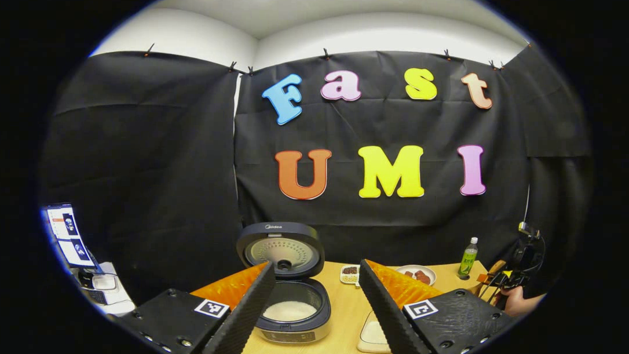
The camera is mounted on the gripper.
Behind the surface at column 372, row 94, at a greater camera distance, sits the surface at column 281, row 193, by 7 inches.
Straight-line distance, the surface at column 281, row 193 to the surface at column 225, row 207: 14 inches.
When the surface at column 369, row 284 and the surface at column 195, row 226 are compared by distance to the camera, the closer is the surface at column 369, row 284.
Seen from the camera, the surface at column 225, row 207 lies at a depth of 40 inches.
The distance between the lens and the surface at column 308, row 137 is 39 inches.
